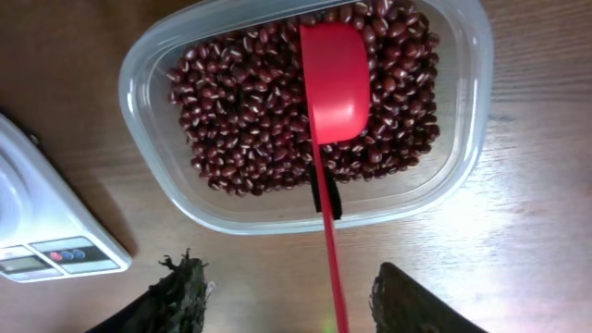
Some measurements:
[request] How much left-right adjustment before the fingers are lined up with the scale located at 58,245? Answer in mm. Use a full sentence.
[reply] The TCP must translate sideways to align with the scale, by 225 mm left.
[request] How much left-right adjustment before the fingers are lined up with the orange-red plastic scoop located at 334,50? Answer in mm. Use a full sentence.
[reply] The TCP must translate sideways to align with the orange-red plastic scoop located at 334,50, by 17 mm right.
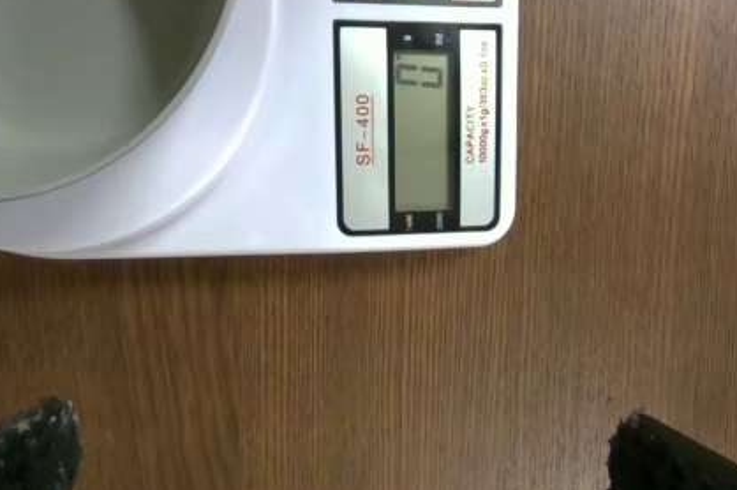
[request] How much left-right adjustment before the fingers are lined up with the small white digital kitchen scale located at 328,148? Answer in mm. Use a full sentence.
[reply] The TCP must translate sideways to align with the small white digital kitchen scale, by 8 mm left.
